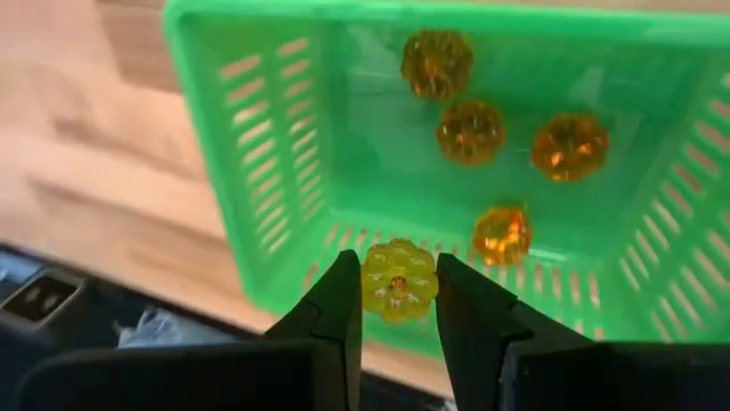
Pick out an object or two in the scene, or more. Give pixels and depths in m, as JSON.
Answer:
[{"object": "yellowish pumpkin", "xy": [398, 280], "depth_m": 0.095}]

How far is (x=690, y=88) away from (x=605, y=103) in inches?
0.85

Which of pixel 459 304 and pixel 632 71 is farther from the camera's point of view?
pixel 632 71

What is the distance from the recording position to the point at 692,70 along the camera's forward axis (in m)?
0.105

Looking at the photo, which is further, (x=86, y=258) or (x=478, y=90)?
(x=86, y=258)

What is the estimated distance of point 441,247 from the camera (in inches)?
6.49

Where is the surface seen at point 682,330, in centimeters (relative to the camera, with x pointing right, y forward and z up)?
(9.1, 10.7, -3.7)

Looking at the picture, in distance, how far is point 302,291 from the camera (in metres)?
0.149

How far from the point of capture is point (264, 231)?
13.9cm

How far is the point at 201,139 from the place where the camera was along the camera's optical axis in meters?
0.107

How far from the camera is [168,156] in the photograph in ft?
0.663

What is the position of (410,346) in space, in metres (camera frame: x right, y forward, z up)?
(0.014, 0.135, -0.052)

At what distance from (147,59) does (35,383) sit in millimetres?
173

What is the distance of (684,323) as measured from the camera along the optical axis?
10.7 centimetres

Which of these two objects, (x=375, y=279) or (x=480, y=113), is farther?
(x=480, y=113)

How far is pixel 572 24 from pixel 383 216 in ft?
0.389

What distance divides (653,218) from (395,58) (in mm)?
105

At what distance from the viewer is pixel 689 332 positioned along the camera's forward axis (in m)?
0.105
